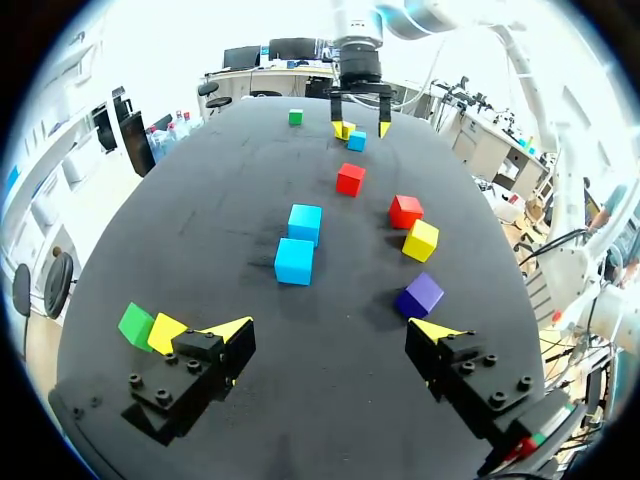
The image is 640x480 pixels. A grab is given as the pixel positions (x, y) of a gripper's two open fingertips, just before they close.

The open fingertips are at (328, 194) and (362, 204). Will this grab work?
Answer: No

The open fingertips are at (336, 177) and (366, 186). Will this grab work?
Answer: Yes

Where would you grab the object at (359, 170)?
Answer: [[331, 178], [367, 190]]

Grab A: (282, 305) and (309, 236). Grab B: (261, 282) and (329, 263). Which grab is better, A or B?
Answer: B

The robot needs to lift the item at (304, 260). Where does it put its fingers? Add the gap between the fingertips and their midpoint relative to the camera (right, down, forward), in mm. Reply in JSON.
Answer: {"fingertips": [[267, 265], [323, 270]], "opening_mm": 53, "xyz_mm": [-32, 22, 194]}

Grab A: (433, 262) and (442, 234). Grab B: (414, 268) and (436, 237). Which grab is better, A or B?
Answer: B

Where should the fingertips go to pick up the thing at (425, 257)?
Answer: [[396, 235], [436, 255]]

